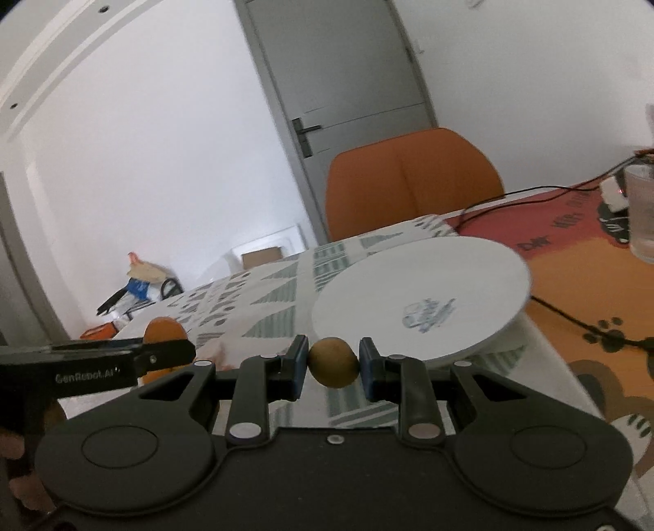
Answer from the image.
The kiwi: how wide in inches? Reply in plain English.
Approximately 0.8 inches.
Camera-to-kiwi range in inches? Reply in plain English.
Looks like 4.6 inches.
